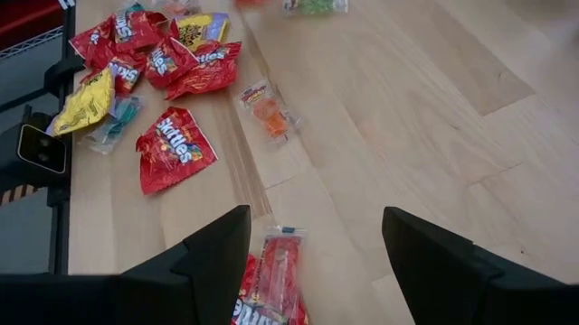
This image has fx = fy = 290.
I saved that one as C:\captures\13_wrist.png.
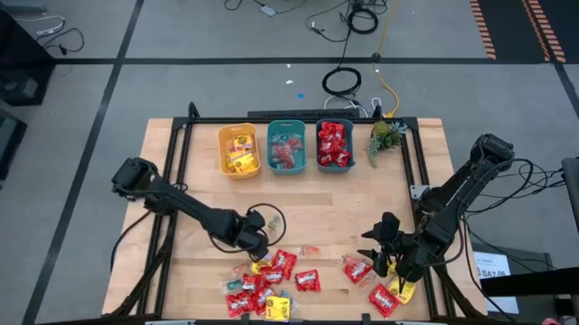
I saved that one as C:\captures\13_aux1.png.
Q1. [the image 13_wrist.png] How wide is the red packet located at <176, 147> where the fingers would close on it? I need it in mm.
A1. 64

